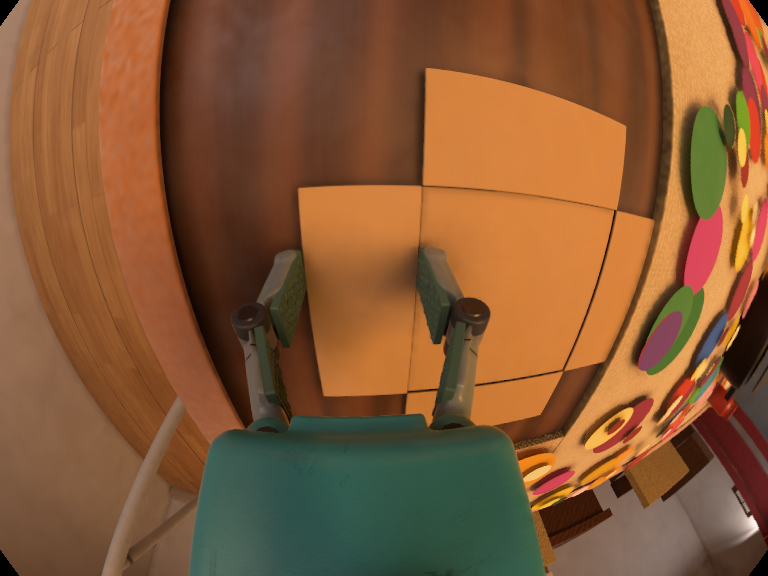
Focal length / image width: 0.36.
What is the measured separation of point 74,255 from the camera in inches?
32.31

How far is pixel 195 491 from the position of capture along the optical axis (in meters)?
2.01

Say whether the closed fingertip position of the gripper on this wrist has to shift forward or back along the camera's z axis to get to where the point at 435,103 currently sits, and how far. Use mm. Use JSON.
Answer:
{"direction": "back", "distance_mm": 26}

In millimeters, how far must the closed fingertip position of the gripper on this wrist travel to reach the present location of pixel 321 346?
56

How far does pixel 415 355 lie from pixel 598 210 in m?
0.16

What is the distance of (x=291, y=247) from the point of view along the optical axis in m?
0.14

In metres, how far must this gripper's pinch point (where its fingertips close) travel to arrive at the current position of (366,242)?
0.02

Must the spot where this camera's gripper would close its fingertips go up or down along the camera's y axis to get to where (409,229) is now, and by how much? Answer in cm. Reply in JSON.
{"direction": "up", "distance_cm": 2.6}

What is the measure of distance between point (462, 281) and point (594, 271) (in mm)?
106

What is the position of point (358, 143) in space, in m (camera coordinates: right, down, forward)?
(-0.012, -0.070, 0.122)

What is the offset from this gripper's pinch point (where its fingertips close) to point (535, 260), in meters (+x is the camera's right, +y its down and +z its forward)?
(0.104, -0.013, 0.017)

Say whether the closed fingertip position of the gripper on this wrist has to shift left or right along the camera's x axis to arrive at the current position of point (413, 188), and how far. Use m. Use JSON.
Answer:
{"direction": "right", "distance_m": 0.026}

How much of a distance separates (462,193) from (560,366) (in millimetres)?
174

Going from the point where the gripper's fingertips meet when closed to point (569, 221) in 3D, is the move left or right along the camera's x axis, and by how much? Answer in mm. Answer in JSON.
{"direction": "right", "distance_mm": 125}

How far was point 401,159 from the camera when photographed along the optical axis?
12.7 centimetres

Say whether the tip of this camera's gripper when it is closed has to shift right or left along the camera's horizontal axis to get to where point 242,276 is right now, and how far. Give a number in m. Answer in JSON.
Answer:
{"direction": "left", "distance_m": 0.071}

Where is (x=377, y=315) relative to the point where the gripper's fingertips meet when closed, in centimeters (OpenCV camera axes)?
(0.8, 1.9, 2.3)

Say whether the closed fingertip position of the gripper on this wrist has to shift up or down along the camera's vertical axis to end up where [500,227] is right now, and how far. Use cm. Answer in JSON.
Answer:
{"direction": "up", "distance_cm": 3.0}

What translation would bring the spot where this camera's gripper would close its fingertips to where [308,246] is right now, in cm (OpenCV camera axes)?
(-2.7, -1.8, 0.1)

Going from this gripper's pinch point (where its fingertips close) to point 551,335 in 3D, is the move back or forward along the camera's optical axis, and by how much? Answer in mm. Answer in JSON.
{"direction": "forward", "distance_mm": 46}
